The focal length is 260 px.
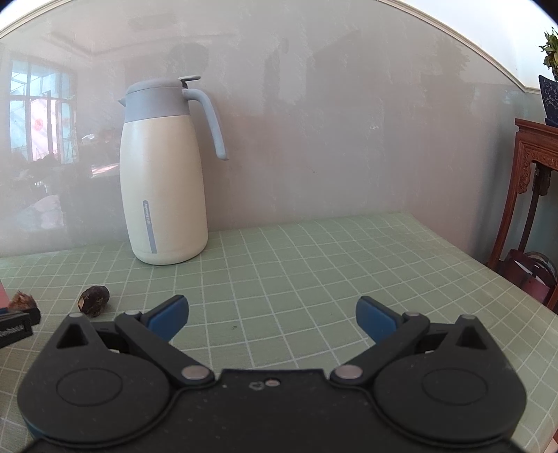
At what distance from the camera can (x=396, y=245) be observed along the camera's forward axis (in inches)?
15.93

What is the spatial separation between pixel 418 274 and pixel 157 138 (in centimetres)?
39.0

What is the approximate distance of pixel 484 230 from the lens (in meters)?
0.711

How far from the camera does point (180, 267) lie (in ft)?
1.114

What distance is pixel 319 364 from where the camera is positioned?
0.659 ft

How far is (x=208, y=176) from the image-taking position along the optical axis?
0.430 metres

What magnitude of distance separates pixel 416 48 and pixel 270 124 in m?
0.413

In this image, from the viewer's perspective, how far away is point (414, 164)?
0.525 m

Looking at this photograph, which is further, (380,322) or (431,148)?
(431,148)

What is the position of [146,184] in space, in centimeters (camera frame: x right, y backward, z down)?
(-16.1, -29.6, -6.8)

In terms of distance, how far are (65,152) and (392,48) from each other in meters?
0.684

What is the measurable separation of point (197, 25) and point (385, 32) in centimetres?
38.1

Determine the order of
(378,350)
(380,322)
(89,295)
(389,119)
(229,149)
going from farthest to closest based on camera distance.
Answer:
1. (389,119)
2. (229,149)
3. (89,295)
4. (380,322)
5. (378,350)

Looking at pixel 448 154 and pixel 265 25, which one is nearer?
pixel 265 25

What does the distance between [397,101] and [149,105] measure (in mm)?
478

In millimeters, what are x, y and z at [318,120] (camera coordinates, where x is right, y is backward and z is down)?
(81, -438, -216)

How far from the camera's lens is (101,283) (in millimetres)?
293

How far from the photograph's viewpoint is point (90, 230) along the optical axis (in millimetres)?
405

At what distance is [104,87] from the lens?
1.044 ft

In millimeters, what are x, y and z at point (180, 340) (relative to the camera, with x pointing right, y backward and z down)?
(-89, -223, 98)

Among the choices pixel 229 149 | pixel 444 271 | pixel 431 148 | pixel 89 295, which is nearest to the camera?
pixel 89 295

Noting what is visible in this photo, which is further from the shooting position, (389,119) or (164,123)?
(389,119)

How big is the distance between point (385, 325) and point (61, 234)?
55.3cm
